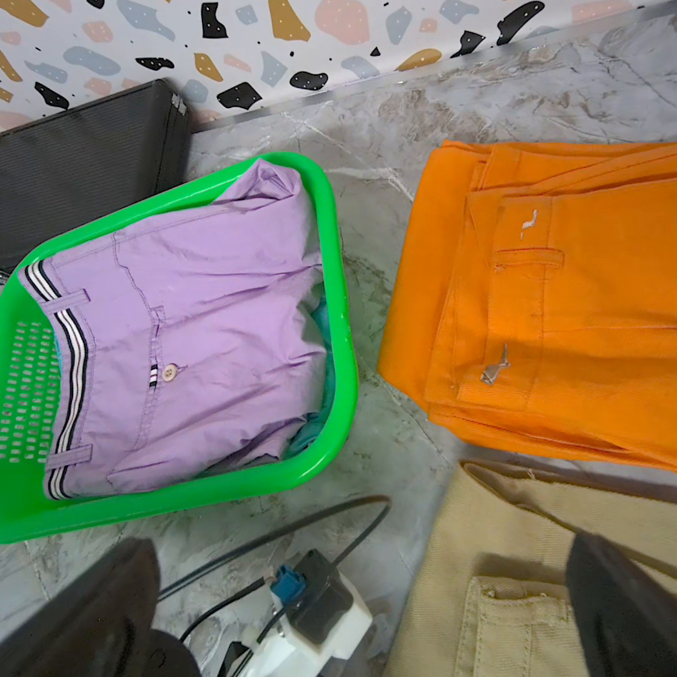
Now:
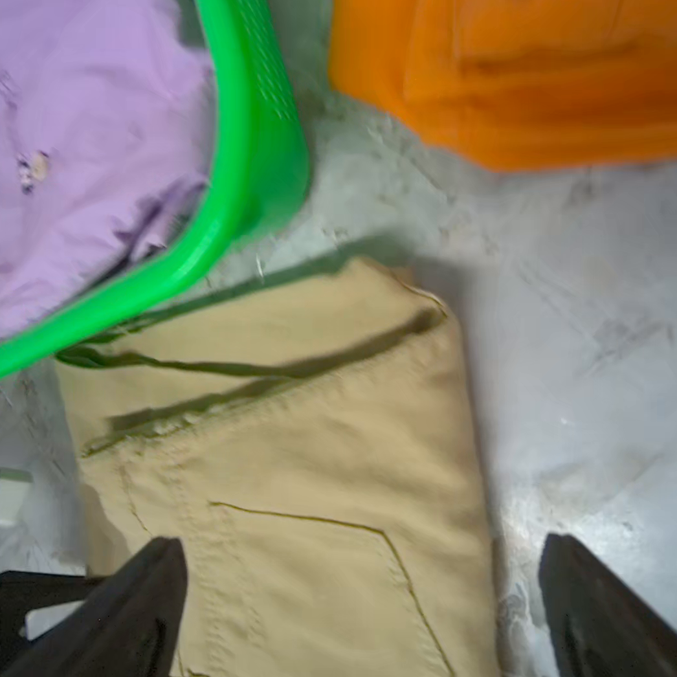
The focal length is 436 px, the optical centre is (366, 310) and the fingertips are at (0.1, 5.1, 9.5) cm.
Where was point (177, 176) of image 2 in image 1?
[293, 416]
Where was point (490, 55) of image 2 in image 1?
[473, 404]
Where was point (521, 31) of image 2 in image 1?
[486, 397]
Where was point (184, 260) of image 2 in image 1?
[308, 468]
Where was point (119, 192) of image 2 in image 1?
[251, 416]
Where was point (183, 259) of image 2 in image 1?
[307, 467]
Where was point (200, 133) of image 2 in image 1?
[306, 391]
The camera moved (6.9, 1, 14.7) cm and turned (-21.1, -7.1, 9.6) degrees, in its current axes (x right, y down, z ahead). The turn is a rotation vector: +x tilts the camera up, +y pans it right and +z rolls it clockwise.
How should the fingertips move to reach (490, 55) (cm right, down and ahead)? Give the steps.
In image 1: (473, 404)
Lens distortion: small, but non-square pixels can throw off triangulation
Depth ≈ 13.6 cm
Right of the camera ≈ 3.9 cm
Down from the camera ≈ -7.4 cm
Offset = (right, down, depth) − fingertips = (3.9, -7.4, 13.6) − (0.1, 5.1, 9.5) = (3.8, -12.5, 4.1) cm
Would the fingertips close on that exact spot? no
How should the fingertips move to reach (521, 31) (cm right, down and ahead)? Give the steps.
In image 1: (486, 397)
Lens distortion: small, but non-square pixels can throw off triangulation
Depth ≈ 13.0 cm
Right of the camera ≈ 4.6 cm
Down from the camera ≈ -7.8 cm
Offset = (right, down, depth) − fingertips = (4.6, -7.8, 13.0) − (0.1, 5.1, 9.5) = (4.5, -12.9, 3.5) cm
Would the fingertips close on that exact spot? no
